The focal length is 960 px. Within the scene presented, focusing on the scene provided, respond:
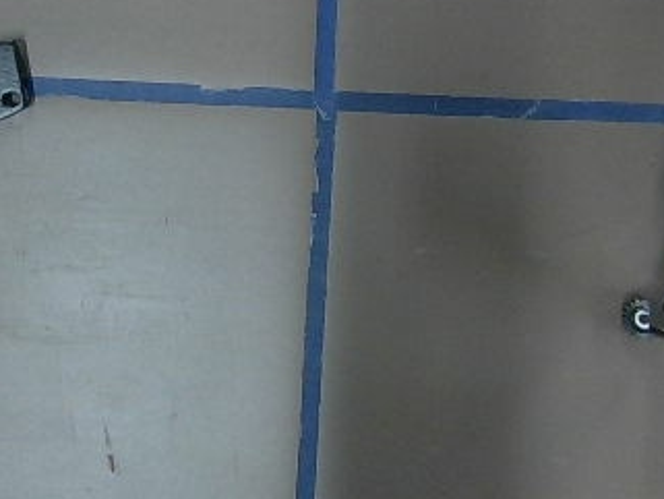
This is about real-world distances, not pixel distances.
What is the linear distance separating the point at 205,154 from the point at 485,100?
143 millimetres

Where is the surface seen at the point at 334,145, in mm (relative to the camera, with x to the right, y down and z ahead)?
(1, -52, 486)

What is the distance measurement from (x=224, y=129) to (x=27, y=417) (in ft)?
0.60

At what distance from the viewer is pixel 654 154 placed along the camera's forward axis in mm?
494

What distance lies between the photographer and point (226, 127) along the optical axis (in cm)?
48.2

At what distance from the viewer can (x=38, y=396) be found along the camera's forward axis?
0.50 metres

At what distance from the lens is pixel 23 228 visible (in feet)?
1.59

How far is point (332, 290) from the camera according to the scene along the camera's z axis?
0.50 meters

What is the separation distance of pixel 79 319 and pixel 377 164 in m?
0.17

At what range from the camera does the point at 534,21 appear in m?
0.48

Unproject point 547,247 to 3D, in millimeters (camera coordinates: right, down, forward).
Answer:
(109, -1, 498)

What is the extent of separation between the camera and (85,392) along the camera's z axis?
0.50 m

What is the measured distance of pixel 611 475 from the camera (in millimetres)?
515

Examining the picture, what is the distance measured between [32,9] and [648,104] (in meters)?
0.31

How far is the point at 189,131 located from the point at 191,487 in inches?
7.36

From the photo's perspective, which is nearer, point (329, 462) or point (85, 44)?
point (85, 44)

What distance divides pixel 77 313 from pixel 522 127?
0.25 metres

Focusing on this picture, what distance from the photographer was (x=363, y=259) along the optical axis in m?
0.49

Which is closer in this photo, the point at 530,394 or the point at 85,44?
the point at 85,44

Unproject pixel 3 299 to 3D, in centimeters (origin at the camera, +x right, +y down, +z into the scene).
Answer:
(-17.1, 2.6, 48.9)
